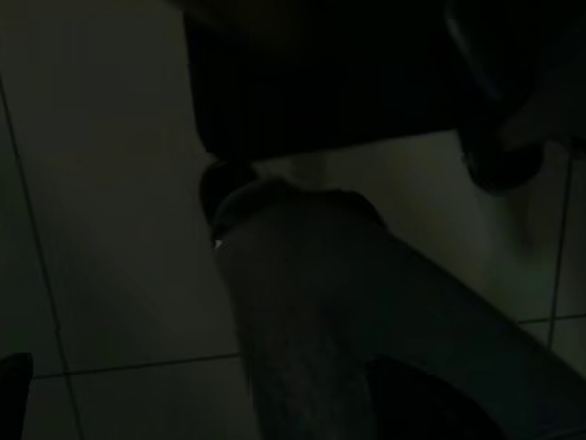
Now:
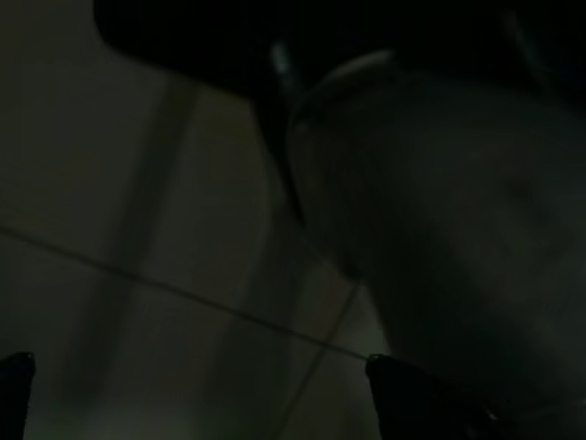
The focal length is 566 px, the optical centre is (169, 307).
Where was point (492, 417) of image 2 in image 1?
on the gripper
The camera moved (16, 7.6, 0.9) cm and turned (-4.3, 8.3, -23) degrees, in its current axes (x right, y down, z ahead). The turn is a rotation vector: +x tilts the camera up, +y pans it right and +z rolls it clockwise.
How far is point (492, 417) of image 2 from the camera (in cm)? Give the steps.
Same point in image 1: it moves with the camera, so can't triangulate
Depth by eye ≈ 8.2 cm
